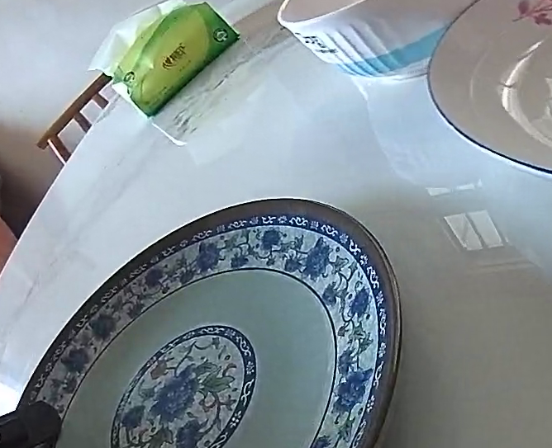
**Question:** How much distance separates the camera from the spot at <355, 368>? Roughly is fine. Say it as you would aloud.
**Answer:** six inches

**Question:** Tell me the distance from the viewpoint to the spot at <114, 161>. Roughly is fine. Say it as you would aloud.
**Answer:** twenty inches

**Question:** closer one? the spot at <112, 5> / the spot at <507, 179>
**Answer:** the spot at <507, 179>

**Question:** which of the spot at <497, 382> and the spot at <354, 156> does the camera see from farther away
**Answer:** the spot at <354, 156>

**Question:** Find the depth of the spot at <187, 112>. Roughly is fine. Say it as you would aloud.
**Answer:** seventeen inches

